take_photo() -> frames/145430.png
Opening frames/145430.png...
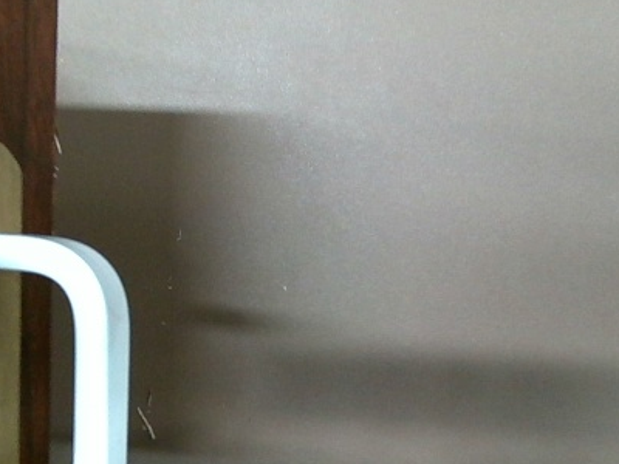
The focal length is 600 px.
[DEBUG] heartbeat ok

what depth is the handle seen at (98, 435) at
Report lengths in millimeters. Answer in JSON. {"estimate_mm": 125}
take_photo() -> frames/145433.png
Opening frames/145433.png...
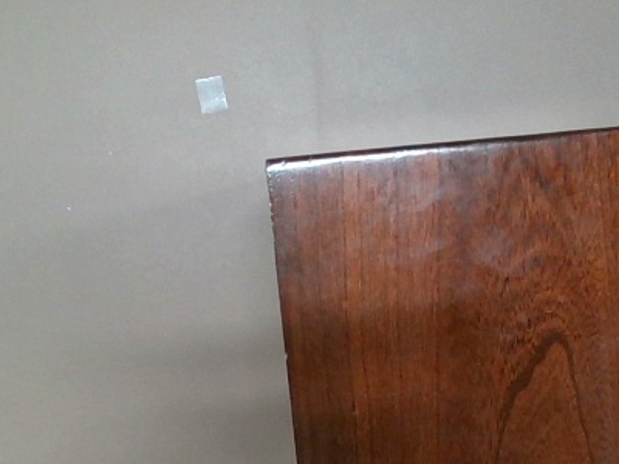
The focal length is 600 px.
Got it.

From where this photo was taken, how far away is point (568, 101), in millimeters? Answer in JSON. {"estimate_mm": 544}
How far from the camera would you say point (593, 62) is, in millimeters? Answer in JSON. {"estimate_mm": 543}
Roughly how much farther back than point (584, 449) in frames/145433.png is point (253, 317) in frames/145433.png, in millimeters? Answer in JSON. {"estimate_mm": 206}
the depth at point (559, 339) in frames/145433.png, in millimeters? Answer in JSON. {"estimate_mm": 346}
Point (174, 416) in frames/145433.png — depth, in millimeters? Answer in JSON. {"estimate_mm": 560}
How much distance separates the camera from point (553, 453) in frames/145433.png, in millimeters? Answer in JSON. {"estimate_mm": 349}
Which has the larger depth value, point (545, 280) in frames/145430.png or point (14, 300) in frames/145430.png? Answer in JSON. {"estimate": "point (545, 280) in frames/145430.png"}
